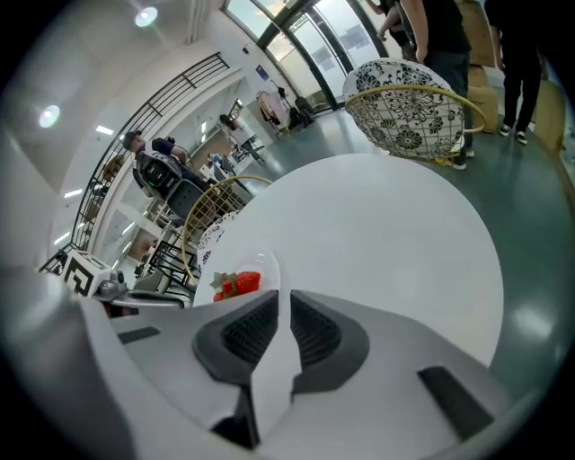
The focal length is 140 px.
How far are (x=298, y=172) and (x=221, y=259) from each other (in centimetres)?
27.0

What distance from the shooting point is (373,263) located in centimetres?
11.4

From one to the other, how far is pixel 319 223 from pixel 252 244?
13.3 centimetres

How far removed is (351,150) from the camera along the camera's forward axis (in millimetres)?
1540

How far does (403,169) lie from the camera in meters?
0.145

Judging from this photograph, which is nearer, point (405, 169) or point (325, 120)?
point (405, 169)

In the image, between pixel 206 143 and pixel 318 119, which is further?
pixel 206 143

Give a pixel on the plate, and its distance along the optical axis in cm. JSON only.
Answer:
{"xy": [269, 263], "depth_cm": 19.5}

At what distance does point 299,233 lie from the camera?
0.195 m

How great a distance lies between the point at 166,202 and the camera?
975 millimetres

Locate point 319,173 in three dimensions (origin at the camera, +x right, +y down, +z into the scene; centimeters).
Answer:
(6.6, -10.4, 25.5)

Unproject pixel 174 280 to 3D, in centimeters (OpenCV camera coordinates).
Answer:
(-150.5, 73.7, 146.4)

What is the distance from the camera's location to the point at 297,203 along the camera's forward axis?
24.0 cm

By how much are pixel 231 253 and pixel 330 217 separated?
21.1 centimetres

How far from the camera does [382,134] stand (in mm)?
366

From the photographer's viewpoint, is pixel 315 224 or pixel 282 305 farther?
pixel 315 224

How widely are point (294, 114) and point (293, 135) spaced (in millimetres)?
564

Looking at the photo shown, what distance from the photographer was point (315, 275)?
14.3 cm
